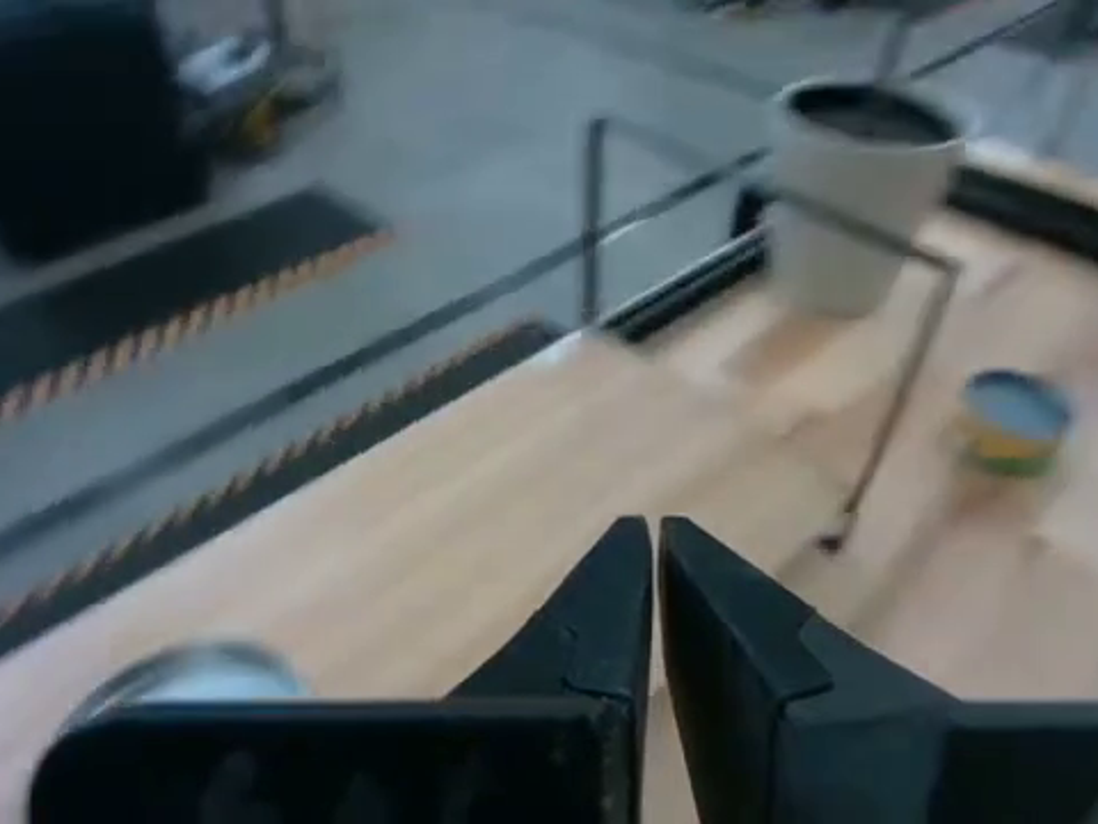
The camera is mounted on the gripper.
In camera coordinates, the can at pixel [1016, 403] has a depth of 449 mm.
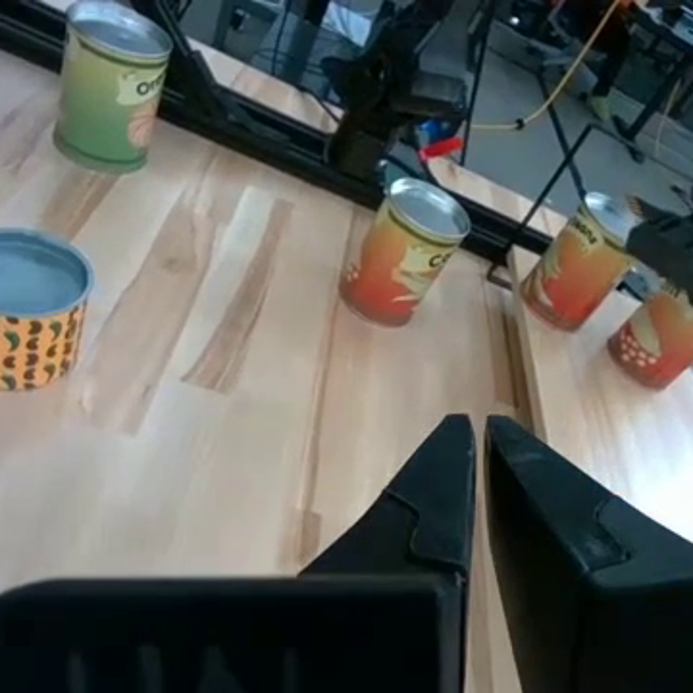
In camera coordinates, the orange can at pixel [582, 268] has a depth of 505 mm.
